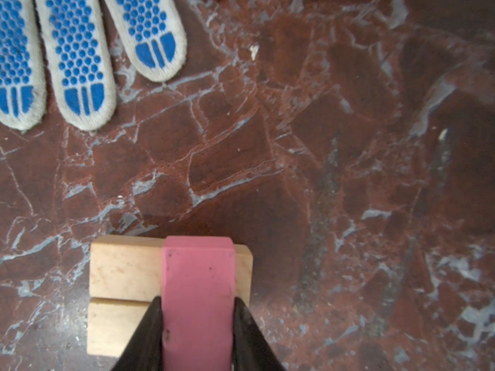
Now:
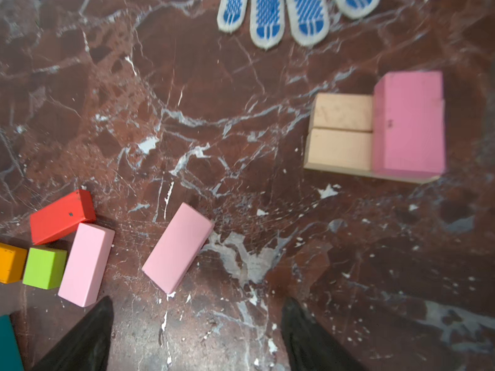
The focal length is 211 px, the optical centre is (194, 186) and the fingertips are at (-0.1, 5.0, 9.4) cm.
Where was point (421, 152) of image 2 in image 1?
out of view
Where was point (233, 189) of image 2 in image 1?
[9, 369]
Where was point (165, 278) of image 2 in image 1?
out of view
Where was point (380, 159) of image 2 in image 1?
out of view
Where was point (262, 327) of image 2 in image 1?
out of view
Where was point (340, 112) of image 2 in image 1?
[124, 276]
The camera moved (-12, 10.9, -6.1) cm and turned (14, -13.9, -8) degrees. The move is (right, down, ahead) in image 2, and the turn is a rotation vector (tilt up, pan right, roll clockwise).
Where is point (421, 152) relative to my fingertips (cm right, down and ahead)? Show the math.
In image 1: out of view, so can't triangulate
Estimated depth ~ 12.3 cm
Right of the camera = (x - centre x) * depth / focal length = (421 - 194) * 12.3 / 211 = 13.2 cm
Down from the camera = (y - centre y) * depth / focal length = (152 - 186) * 12.3 / 211 = -2.0 cm
From the fingertips = (right, down, depth) - fingertips = (13.2, -2.0, 12.3) - (-0.1, 5.0, 9.4) = (13.3, -7.0, 2.9) cm
Between the fingers? no
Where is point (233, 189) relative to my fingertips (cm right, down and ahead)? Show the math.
In image 1: (9, 369)
Lens distortion: small
With the camera's turn undone = (9, 369) rotated by (-14, 13.9, 8) degrees = (28, 402)
Disparity in y = 402 - 189 = 213 px
Pixels from centre = 402 - 186 = 216 px
Depth = (focal length * move down - pixels from centre * move ahead) / disparity = (211 * 10.9 - 216 * (-6.1)) / 213 = (2299.9 - (-1317.6)) / 213 = 3617.5 / 213 = 17.0 cm
Right of the camera = (x - centre x) * depth / focal length = (233 - 194) * 17.0 / 211 = 3.1 cm
Down from the camera = (y - centre y) * depth / focal length = (189 - 186) * 17.0 / 211 = 0.2 cm
From the fingertips = (right, down, depth) - fingertips = (3.1, 0.2, 17.0) - (-0.1, 5.0, 9.4) = (3.2, -4.8, 7.6) cm
Between the fingers? no
